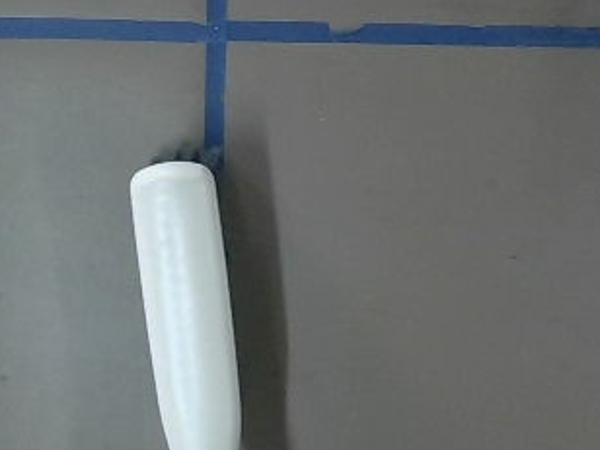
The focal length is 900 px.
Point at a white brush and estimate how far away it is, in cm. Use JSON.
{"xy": [182, 265], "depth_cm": 39.7}
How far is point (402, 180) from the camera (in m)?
0.447
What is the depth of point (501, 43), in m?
0.435
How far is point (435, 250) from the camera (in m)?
0.452
